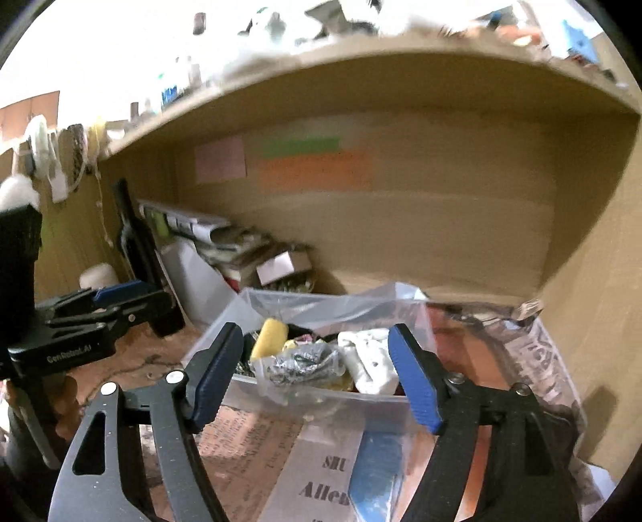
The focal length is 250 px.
camera to the point at x=389, y=391 distance pls
Answer:
That's 17.9 cm.
Compute the depth difference, the point at x=389, y=322 minus the point at x=344, y=70.
Answer:
My estimate is 21.0 cm.
Measure the point at x=298, y=126 to the point at x=236, y=393, straight line.
Answer:
It's about 39.3 cm.
Who's closer to the camera, the point at x=298, y=126 or the point at x=236, y=393?
Answer:
Going with the point at x=236, y=393.
Would you say the point at x=202, y=160 or the point at x=176, y=423 is farther from the camera?
Answer:
It's the point at x=202, y=160.
